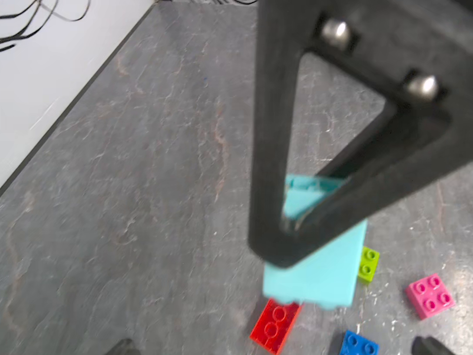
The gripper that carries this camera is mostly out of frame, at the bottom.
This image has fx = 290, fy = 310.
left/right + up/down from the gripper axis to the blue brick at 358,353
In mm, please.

right 77 mm and down 166 mm

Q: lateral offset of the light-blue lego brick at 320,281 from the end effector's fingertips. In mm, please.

right 15 mm

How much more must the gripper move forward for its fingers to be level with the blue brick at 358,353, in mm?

113 mm

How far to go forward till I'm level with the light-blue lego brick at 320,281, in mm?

11 mm

